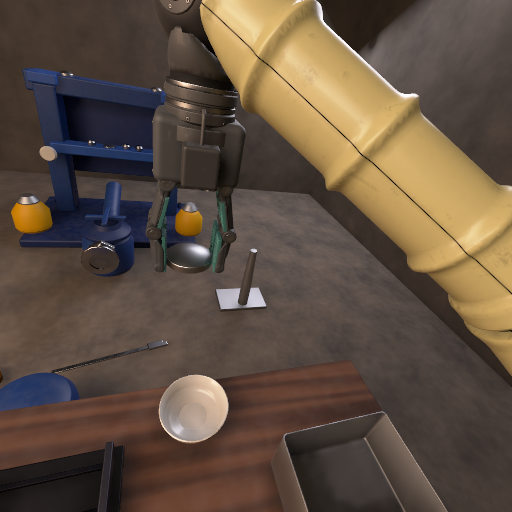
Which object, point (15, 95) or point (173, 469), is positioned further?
point (15, 95)

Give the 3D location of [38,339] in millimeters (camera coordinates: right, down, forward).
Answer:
(-1186, 455, 1563)

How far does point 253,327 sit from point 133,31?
3052 mm

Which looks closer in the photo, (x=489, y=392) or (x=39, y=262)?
(x=489, y=392)

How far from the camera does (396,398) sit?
5.505ft

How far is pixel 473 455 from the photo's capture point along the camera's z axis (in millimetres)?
1481

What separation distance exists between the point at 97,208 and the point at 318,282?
2.17 metres

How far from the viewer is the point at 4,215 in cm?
245.9

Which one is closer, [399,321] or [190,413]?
[190,413]

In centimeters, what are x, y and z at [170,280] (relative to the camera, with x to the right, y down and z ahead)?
(-64.6, 18.5, 216.5)

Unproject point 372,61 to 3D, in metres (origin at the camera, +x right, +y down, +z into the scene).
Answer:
(1.271, -2.123, 3.127)

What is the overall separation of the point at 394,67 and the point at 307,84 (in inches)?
136.03

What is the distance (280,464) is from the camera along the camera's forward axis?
0.58 m

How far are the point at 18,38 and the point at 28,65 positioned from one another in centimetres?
20.5

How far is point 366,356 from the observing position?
1.90 meters

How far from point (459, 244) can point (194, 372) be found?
1.60m

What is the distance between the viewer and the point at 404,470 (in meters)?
0.61

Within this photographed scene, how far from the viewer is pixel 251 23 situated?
186 mm

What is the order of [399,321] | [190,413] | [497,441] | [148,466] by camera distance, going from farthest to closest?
[399,321] → [497,441] → [190,413] → [148,466]

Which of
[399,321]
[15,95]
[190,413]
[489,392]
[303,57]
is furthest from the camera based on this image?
[15,95]

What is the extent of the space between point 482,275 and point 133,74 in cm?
367.8

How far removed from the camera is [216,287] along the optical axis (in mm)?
2198

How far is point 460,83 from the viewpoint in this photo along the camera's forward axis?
2.23 m
